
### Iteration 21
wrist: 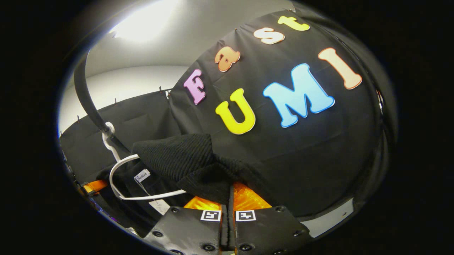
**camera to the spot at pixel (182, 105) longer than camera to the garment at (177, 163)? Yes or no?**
Yes.

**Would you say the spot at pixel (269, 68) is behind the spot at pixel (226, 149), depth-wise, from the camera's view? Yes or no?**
No.


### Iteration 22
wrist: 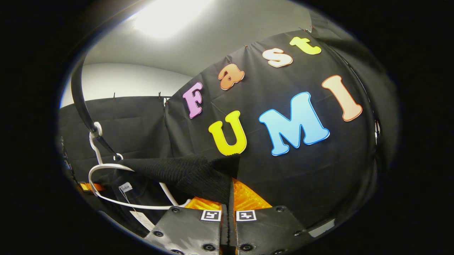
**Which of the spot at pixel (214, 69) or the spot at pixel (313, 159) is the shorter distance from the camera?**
The spot at pixel (313, 159), by the look of it.

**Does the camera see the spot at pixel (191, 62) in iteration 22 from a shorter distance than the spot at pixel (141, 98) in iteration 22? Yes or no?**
No.

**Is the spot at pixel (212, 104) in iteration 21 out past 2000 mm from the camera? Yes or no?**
No.

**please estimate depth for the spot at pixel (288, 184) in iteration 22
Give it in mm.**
Roughly 546 mm.

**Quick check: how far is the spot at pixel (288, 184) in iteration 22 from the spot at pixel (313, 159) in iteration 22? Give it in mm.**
It's about 234 mm.

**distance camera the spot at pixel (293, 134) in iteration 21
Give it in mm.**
611 mm, roughly.

